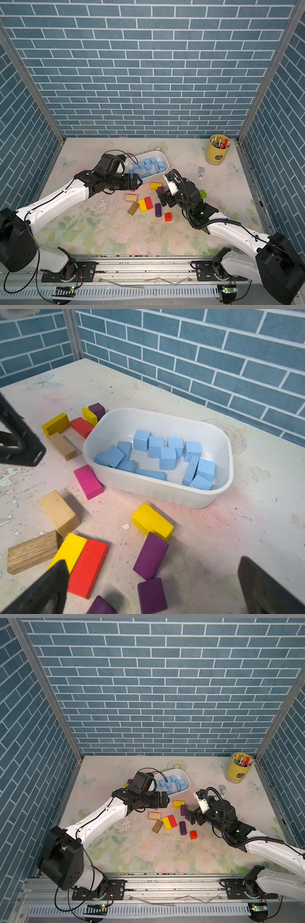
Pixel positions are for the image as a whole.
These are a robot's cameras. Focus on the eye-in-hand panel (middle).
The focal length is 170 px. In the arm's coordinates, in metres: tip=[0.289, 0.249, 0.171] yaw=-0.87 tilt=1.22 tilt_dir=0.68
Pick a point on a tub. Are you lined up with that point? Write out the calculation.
Tub: at (156, 491)
Spot straight below the gripper: (143, 603)
Error right in the picture: about 0.016 m
Error up in the picture: about 0.135 m
Picture right, in the arm's axes = (cos(yaw), sin(yaw)) = (cos(-0.87), sin(-0.87)) = (0.645, -0.764)
Picture up, in the arm's axes = (-sin(yaw), cos(yaw)) = (0.764, 0.645)
Move = error right * picture right + error up * picture up = 0.016 * (0.645, -0.764) + 0.135 * (0.764, 0.645) = (0.113, 0.075) m
New position = tip + move = (0.289, 0.249) + (0.113, 0.075) = (0.402, 0.324) m
Distance to move = sqrt(0.113^2 + 0.075^2) = 0.136 m
Lined up (within 0.02 m)? 0.136 >= 0.02, so no
